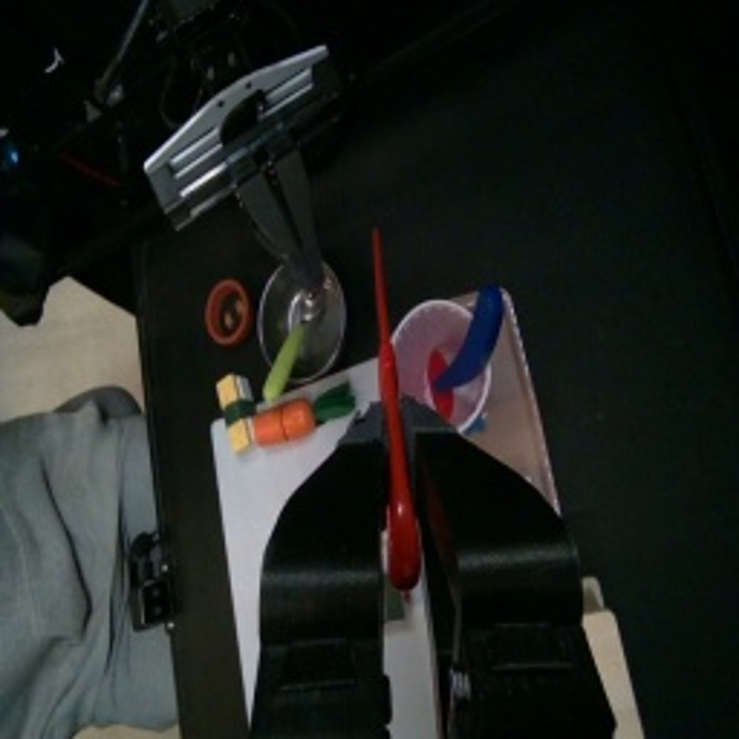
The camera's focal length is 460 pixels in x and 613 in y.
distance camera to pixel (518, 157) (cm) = 53.4
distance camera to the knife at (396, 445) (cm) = 12.2
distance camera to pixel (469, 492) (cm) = 8.7
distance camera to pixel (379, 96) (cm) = 60.4
